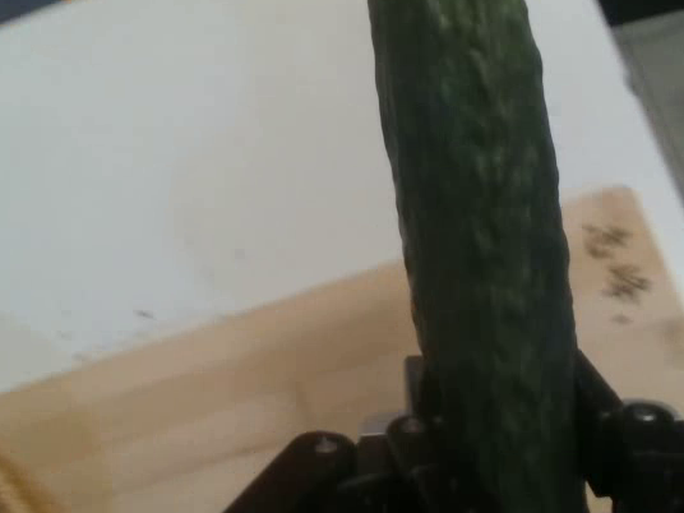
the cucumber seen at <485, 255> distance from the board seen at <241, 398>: 10.5 inches
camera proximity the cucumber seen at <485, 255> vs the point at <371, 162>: The cucumber seen at <485, 255>
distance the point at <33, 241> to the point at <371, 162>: 8.1 inches
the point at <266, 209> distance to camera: 17.1 inches
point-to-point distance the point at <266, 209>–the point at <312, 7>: 5.4 inches
